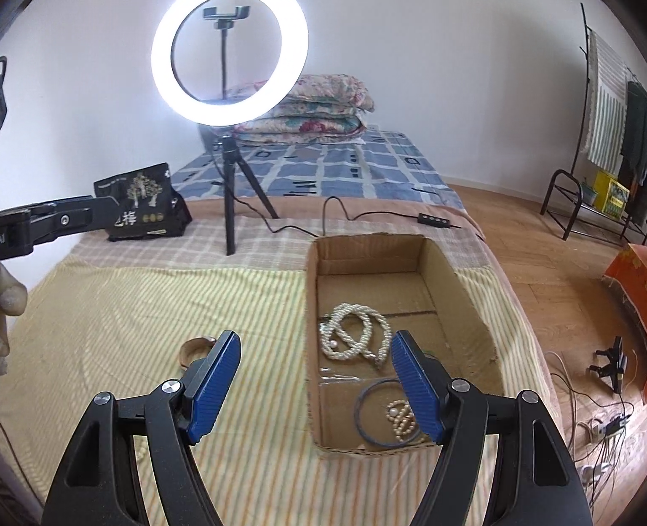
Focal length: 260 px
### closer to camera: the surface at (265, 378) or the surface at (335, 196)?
the surface at (265, 378)

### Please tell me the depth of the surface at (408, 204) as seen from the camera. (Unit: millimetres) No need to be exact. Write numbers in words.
five hundred fifty-six millimetres

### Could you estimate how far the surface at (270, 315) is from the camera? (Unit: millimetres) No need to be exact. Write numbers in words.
three hundred fifteen millimetres

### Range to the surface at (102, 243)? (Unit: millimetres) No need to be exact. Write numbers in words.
four hundred fifty-three millimetres

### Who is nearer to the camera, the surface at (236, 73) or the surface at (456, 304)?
the surface at (456, 304)

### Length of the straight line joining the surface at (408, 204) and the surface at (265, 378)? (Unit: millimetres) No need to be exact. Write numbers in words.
four hundred seventy-three millimetres

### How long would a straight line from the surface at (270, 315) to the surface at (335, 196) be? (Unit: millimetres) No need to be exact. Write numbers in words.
three hundred eighty-seven millimetres

